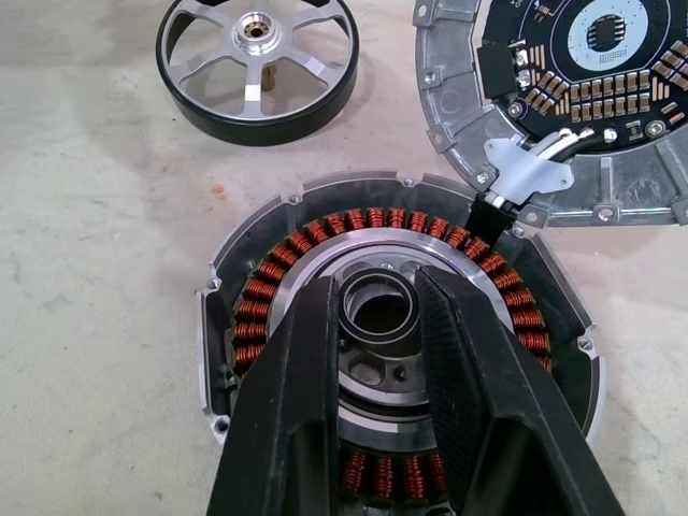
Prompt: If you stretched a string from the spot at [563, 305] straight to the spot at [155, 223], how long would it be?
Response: 13.7cm

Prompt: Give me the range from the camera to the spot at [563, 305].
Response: 10.5cm

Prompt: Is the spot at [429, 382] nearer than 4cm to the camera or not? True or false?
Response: false

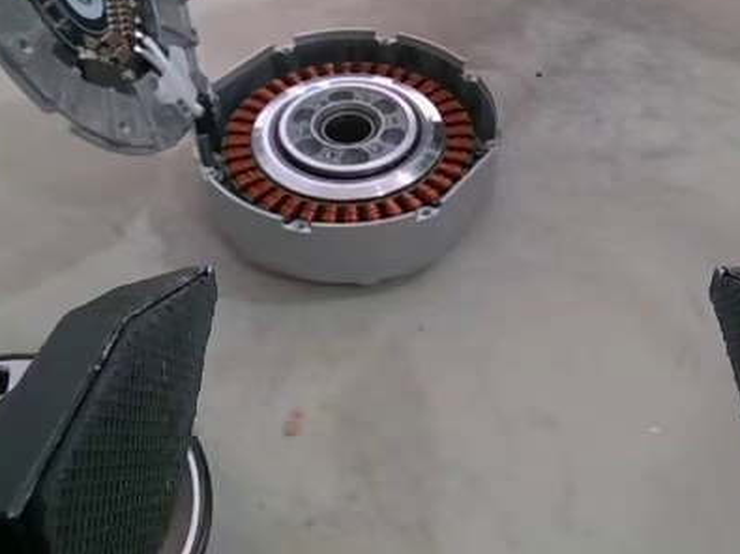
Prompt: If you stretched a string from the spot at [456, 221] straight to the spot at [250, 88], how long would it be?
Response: 8.5cm

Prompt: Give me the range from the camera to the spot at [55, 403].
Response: 6.8cm

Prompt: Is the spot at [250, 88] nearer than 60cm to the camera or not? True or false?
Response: true

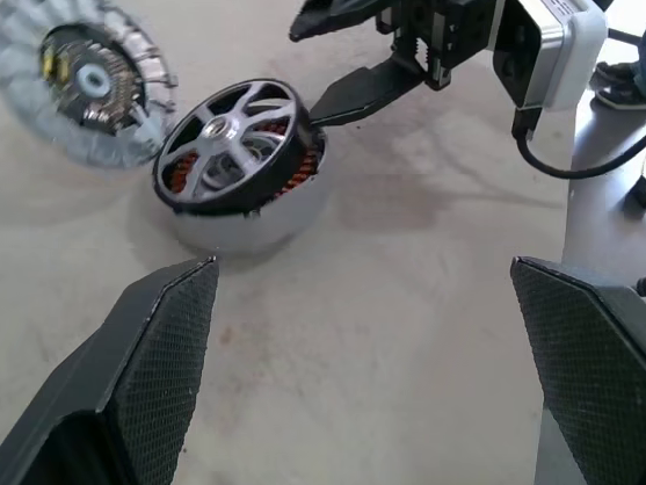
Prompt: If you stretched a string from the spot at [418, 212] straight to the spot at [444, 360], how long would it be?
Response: 9.0cm

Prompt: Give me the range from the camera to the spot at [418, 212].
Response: 26.6cm

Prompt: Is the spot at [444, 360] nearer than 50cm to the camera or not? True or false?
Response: true

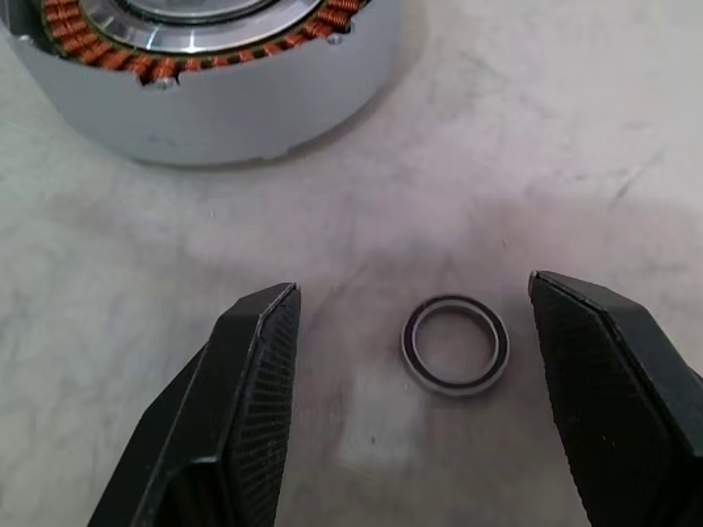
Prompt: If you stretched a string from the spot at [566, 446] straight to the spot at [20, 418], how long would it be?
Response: 10.3cm

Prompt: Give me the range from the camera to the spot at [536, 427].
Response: 9.5cm

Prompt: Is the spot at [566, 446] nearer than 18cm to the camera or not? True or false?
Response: true

